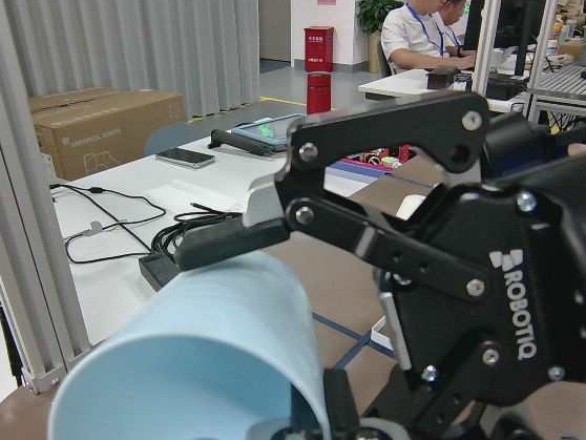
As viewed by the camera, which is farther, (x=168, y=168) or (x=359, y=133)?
(x=168, y=168)

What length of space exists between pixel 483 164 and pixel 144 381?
0.526ft

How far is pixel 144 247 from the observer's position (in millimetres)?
920

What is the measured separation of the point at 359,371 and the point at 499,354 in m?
0.392

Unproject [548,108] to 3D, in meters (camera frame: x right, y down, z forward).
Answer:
(0.862, -0.375, 1.651)

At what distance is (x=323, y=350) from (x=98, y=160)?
8.512 feet

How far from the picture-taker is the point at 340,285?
2.210 ft

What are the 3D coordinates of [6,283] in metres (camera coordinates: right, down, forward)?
(-0.252, 0.056, 0.426)

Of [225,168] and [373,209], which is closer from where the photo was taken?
[373,209]

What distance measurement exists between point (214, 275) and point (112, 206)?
1000 mm

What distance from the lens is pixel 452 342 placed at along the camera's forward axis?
0.160 meters

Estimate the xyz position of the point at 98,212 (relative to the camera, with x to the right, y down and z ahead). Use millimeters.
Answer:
(-423, -16, 1054)

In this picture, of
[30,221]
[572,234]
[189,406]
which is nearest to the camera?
[572,234]

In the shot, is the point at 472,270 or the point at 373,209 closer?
the point at 472,270

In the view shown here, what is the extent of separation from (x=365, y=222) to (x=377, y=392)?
0.401 metres

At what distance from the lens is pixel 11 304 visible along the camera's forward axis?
0.435m

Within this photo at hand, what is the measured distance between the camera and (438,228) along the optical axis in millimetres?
155

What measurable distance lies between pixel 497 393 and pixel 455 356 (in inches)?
0.81

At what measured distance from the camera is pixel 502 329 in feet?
0.516

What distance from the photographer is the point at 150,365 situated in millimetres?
159

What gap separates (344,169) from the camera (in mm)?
1248

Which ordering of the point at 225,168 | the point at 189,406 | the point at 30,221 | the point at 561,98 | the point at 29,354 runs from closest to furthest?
the point at 189,406, the point at 30,221, the point at 29,354, the point at 225,168, the point at 561,98

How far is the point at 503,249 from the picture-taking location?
152 mm
